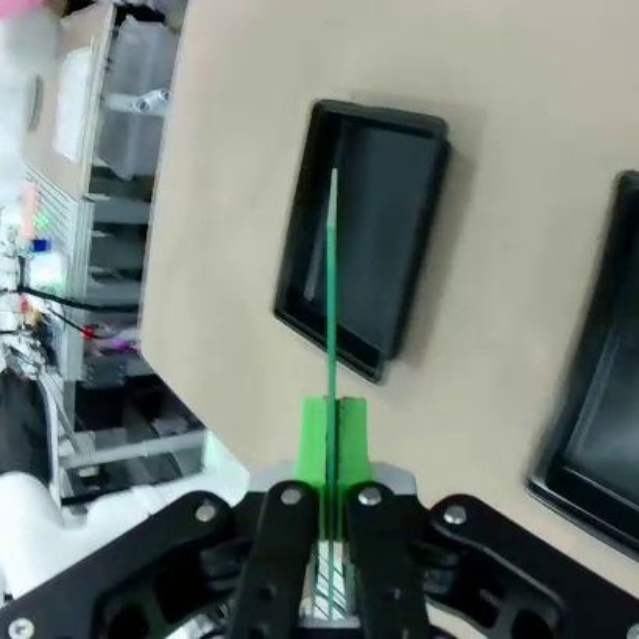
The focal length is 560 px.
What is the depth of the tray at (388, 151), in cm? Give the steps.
True size: about 18.4 cm
Opposite edges: (338, 337), (384, 109)
Apparent size = sqrt((384 - 338)^2 + (337 - 109)^2) = 233 px
Distance from the camera = focal length * true size / apparent size = 560 * 18.4 / 233 = 44.2 cm
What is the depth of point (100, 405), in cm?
251.8
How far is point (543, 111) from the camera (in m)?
0.319
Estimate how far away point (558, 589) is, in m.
0.080
